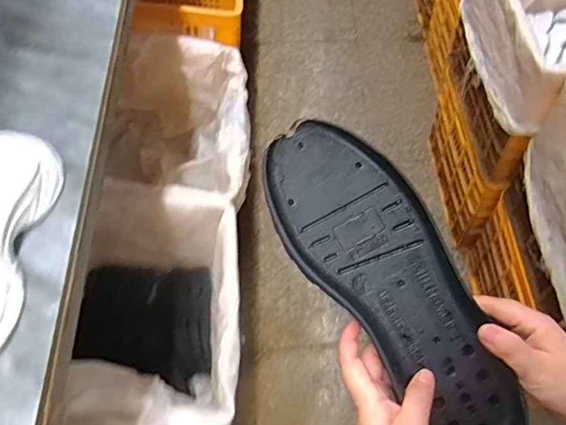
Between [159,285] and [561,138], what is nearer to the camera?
[561,138]

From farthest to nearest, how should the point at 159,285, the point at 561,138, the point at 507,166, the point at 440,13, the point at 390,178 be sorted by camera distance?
the point at 440,13 > the point at 159,285 > the point at 507,166 > the point at 561,138 > the point at 390,178

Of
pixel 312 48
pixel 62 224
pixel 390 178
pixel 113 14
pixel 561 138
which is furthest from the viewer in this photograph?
pixel 312 48

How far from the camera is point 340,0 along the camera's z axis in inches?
81.78

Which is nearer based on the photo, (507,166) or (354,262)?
(354,262)

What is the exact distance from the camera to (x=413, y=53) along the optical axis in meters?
1.885

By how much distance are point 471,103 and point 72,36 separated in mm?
909

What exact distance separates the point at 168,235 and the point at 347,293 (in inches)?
31.69

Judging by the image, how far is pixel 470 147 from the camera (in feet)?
4.026

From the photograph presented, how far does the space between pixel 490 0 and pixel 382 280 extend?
0.847 metres

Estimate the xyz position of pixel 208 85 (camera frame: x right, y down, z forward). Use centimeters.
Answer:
(-18.6, -33.8, 132.9)

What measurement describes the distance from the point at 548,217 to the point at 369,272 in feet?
2.109

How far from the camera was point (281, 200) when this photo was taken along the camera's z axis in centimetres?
39.9

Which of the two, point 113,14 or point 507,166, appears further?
point 507,166

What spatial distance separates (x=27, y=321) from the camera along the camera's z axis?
513 millimetres

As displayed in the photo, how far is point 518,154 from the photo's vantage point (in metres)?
0.984

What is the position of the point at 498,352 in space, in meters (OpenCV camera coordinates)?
(0.168, 0.109, 0.356)

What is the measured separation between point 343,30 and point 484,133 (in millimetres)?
1048

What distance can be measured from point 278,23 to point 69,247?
5.644 ft

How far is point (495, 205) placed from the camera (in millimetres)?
1162

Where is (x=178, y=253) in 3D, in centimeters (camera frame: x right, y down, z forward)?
(-23.7, 9.5, 121.4)

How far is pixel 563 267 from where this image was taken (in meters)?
0.822

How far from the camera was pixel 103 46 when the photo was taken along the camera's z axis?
2.242ft
